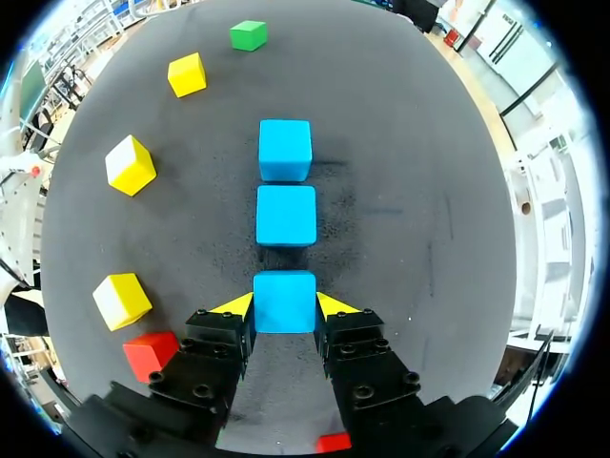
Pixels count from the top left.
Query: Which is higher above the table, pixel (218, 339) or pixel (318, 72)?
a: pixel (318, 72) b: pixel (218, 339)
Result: b
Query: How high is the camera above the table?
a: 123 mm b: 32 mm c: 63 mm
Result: a
